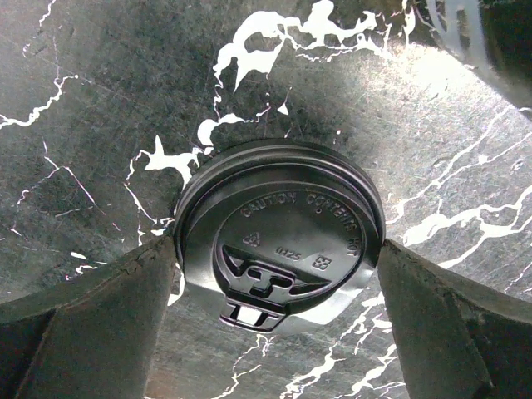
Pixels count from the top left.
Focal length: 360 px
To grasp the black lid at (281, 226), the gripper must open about 7.8 cm.
